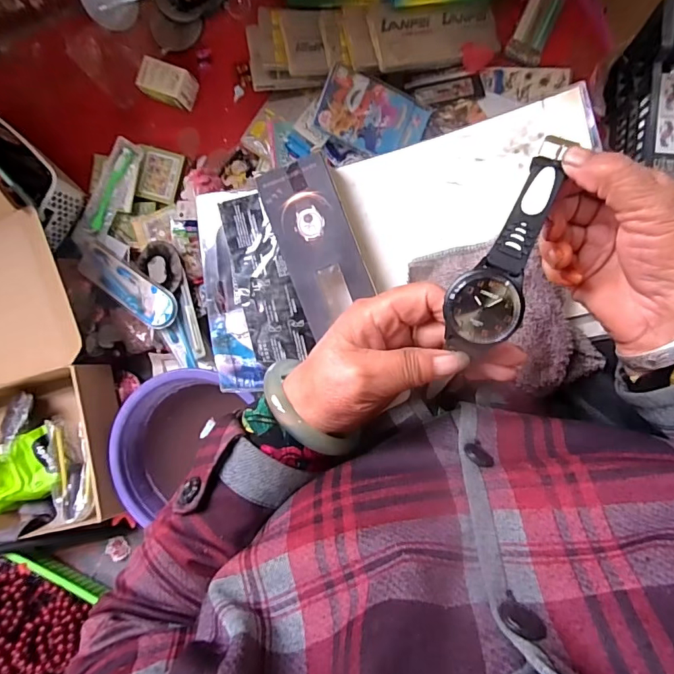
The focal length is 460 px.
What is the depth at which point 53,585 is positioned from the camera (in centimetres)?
84.6

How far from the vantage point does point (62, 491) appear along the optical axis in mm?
813

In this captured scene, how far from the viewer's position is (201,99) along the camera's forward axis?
853 millimetres

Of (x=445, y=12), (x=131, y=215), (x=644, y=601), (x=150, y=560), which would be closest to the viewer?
(x=644, y=601)

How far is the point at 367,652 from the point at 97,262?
0.848 m

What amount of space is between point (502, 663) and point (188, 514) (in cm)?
20.1

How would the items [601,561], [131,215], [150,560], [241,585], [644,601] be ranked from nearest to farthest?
[644,601] < [601,561] < [241,585] < [150,560] < [131,215]

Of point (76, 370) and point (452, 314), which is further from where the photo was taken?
point (76, 370)

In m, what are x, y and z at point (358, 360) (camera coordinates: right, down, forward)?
(0.012, 0.014, 0.248)

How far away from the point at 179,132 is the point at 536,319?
779 millimetres

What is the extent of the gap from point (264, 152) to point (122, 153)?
0.858ft

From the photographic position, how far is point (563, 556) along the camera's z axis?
0.637 feet

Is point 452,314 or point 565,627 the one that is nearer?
point 565,627

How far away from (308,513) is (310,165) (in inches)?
9.68

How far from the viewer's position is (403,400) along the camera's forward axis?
0.367 m

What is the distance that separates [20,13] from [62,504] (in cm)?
89.0

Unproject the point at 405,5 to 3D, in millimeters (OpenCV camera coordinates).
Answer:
(104, -491, 712)

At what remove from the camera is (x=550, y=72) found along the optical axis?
2.472ft

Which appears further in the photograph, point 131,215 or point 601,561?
point 131,215

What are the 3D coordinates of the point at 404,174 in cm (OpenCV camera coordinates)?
(5.4, -12.5, 36.7)

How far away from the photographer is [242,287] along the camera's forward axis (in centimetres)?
38.3

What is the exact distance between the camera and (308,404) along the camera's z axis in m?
0.264

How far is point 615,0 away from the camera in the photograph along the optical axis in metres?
0.697
